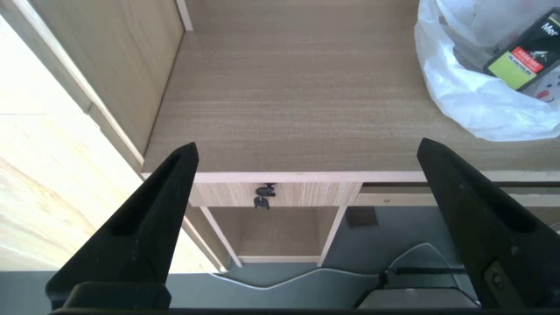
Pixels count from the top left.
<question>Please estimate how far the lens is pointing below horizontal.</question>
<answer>56°.</answer>
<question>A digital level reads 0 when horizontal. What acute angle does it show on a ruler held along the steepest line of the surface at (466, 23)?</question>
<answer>17°.</answer>
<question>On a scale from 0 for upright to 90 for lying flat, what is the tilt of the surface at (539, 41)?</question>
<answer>9°.</answer>
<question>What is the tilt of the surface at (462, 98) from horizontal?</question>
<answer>73°.</answer>
